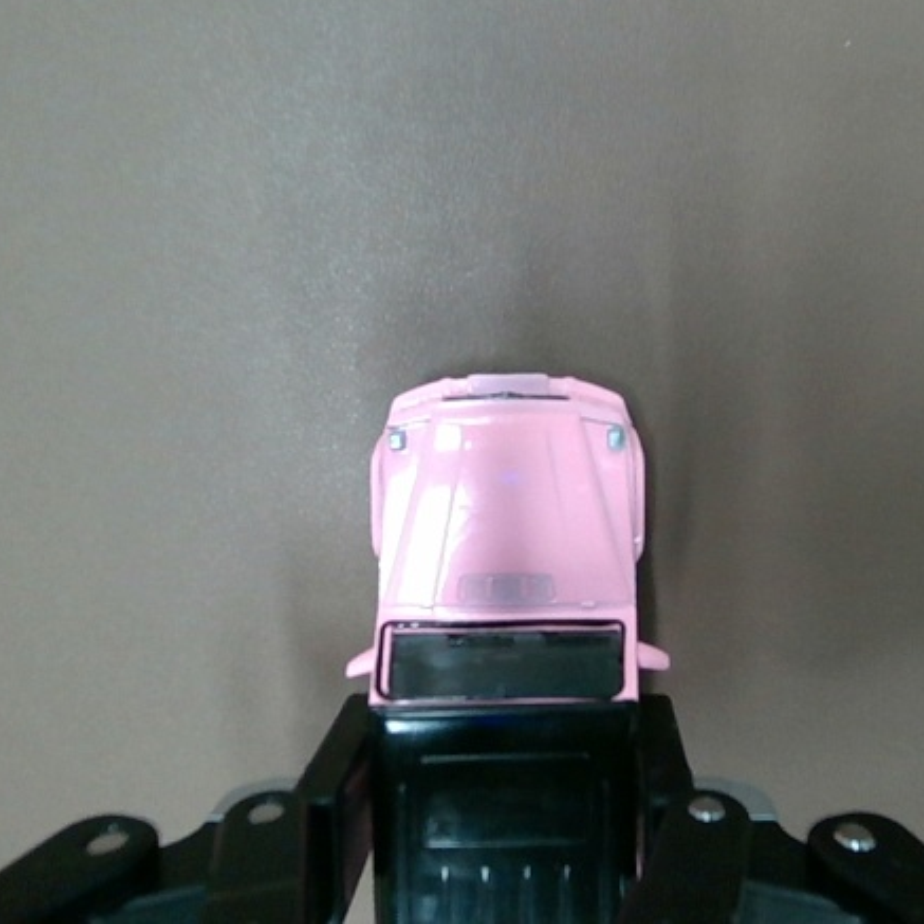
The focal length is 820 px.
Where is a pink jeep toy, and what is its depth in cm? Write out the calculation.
Position in the image: (506, 474)
Endpoints: (502, 374), (508, 700)
Apparent span = sqrt((508 - 502)**2 + (700 - 374)**2) = 326 px
Actual span ~ 5.7 cm
Depth = focal length * actual span / apparent span = 820 * 5.7 / 326 = 14.3 cm
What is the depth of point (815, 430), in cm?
17.5
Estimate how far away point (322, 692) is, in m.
0.18
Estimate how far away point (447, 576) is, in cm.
13.6
